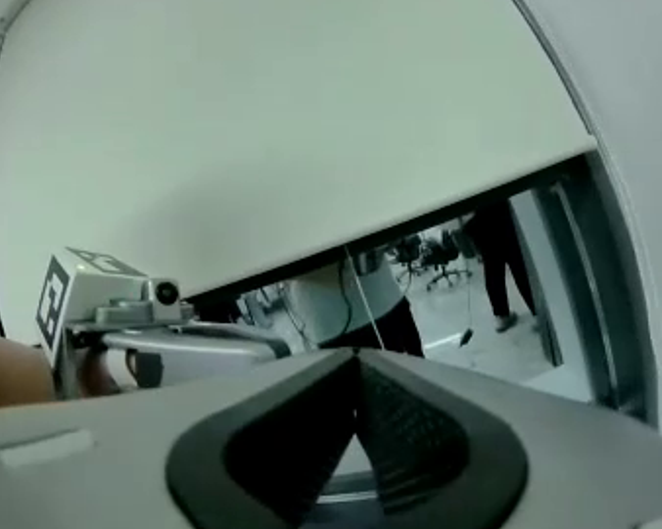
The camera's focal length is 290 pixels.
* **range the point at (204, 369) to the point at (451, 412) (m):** 0.12
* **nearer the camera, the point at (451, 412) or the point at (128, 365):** point at (451, 412)
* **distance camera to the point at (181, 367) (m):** 0.14
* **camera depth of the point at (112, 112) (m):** 0.53
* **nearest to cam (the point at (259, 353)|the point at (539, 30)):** point at (259, 353)
